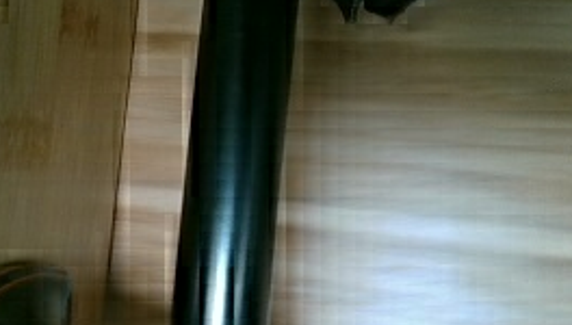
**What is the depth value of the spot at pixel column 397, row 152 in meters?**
Looks like 0.207m.

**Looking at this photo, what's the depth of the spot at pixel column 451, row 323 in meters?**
Maybe 0.203m.

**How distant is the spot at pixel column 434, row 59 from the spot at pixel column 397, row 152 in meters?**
Estimated: 0.030m.

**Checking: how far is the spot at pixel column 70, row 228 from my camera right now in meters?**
Its depth is about 0.188m.

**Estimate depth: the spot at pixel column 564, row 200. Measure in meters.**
0.200m or so.

